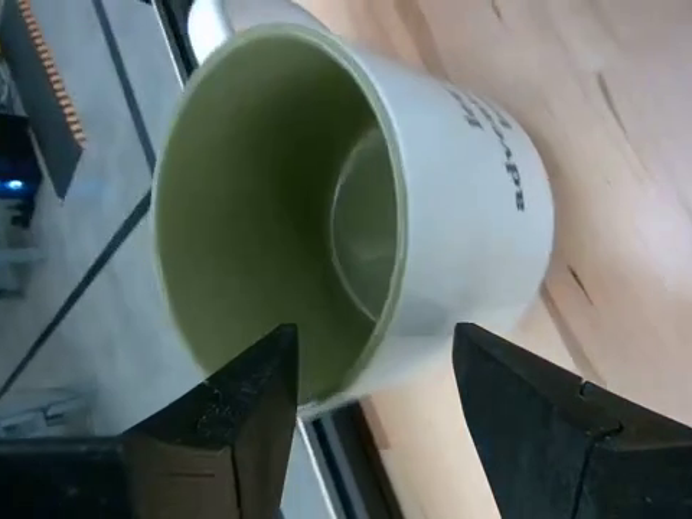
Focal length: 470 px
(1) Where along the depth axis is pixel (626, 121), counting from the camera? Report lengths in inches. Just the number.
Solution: 4.9
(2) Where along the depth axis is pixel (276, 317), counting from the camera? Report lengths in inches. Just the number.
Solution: 5.8
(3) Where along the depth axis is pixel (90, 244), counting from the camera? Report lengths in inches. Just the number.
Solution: 93.0
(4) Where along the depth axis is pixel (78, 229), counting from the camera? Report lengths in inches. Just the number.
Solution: 96.9
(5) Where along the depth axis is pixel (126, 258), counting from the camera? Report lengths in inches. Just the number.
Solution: 77.1
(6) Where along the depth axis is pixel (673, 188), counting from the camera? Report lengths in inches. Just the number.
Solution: 4.7
